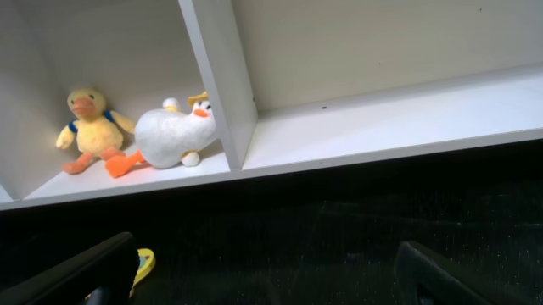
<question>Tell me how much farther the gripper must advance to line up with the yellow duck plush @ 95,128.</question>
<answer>Looks like 12.4 in.</answer>
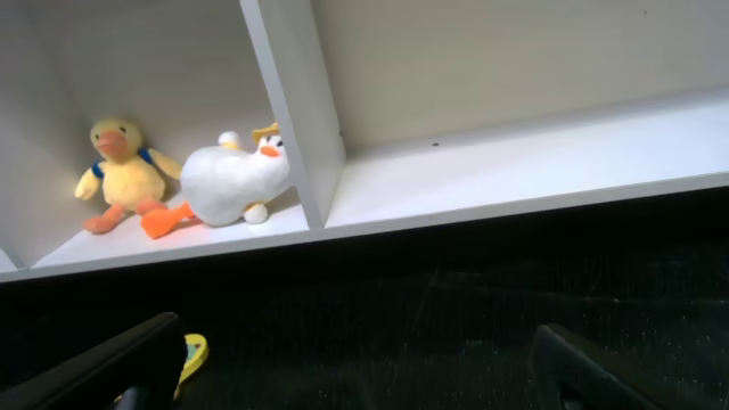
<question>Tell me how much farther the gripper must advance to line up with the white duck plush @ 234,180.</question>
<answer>Looks like 9.1 in.</answer>
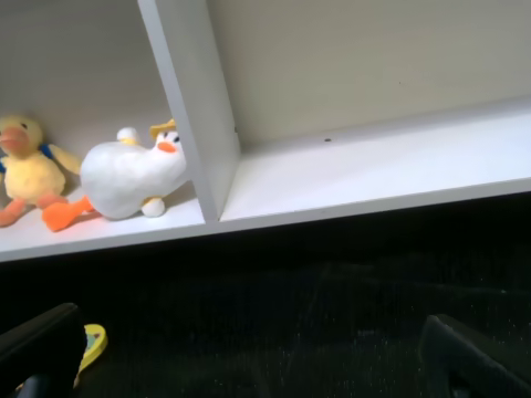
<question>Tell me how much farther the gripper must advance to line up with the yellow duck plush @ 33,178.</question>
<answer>Looks like 12.2 in.</answer>
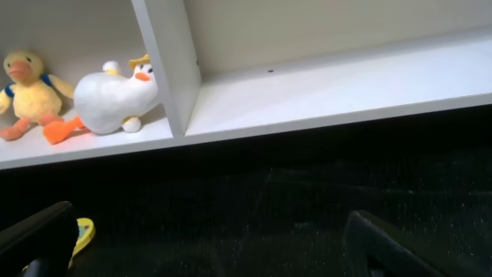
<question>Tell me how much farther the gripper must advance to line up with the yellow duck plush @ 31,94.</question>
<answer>Looks like 12.3 in.</answer>
